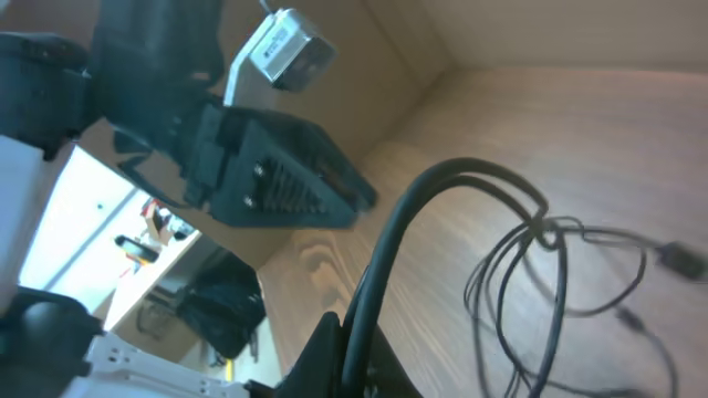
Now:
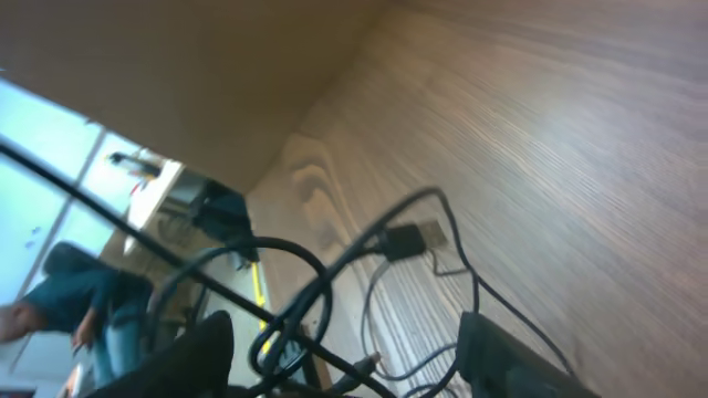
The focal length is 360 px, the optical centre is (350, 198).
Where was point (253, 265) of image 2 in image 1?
[229, 363]
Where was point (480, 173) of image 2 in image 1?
[443, 245]
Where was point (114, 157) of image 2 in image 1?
[118, 239]
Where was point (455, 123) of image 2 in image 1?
[427, 215]
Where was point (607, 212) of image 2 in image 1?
[516, 265]
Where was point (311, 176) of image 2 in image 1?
[318, 253]
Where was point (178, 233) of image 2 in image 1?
[156, 324]
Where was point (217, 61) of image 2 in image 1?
hidden
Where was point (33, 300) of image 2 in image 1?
out of view
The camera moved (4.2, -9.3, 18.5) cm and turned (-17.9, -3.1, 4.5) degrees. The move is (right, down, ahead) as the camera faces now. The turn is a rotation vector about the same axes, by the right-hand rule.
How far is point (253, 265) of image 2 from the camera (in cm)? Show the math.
Match in image 1: (229, 363)
Lens distortion: small
With the camera's turn undone = (229, 363) rotated by (17.9, 3.1, -4.5) degrees = (268, 246)
Disparity in y = 246 - 265 = -19 px
Pixels from centre = 246 - 198 = 48 px
Depth = (focal length * move down - pixels from centre * move ahead) / disparity = (360 * (-9.3) - 48 * 18.5) / (-19) = (-3348 - 888) / (-19) = -4236 / (-19) = 222.9 cm
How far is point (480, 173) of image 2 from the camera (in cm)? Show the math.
Match in image 1: (443, 245)
Lens distortion: small
With the camera's turn undone = (443, 245) rotated by (17.9, 3.1, -4.5) degrees = (464, 123)
Disparity in y = 123 - 173 = -50 px
Pixels from centre = 123 - 198 = -75 px
Depth = (focal length * move down - pixels from centre * move ahead) / disparity = (360 * (-9.3) - (-75) * 18.5) / (-50) = (-3348 - (-1387.5)) / (-50) = -1960.5 / (-50) = 39.2 cm
